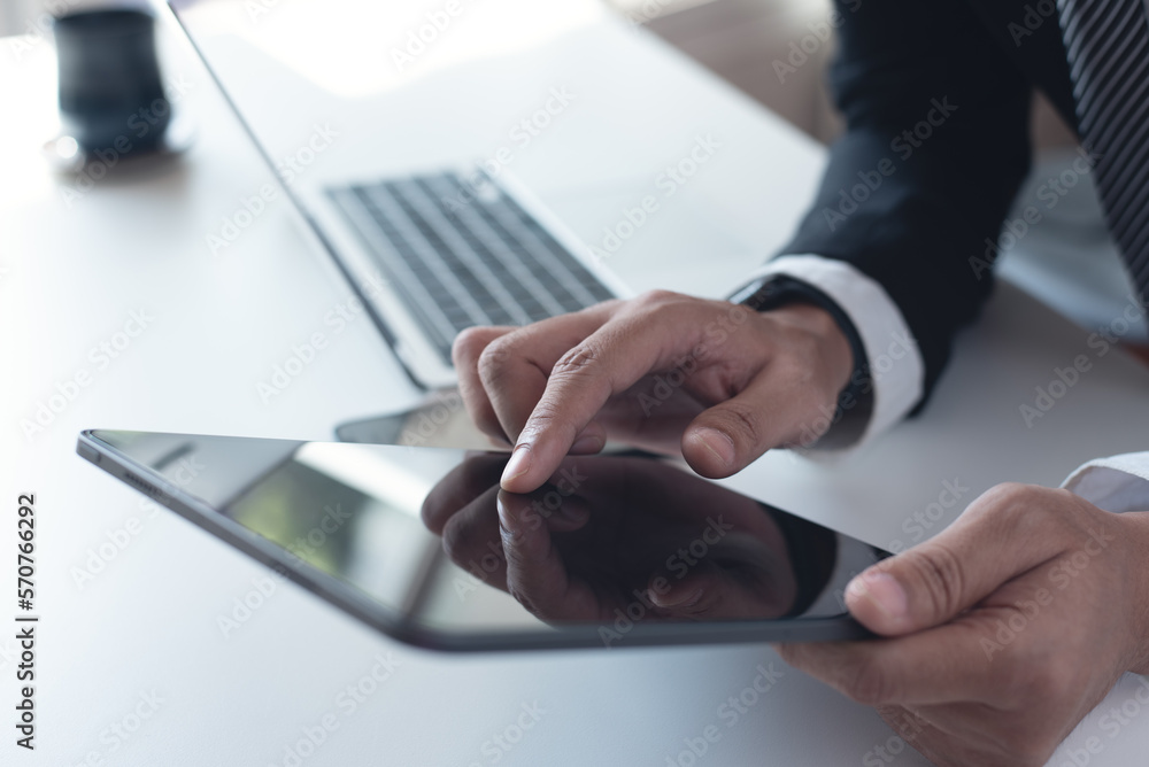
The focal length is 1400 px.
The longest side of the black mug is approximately 82 millimetres.
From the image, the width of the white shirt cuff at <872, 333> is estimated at 77 millimetres.
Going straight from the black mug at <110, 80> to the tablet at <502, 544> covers 458 millimetres.
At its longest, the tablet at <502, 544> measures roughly 246 millimetres.
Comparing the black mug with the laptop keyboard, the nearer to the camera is the laptop keyboard.
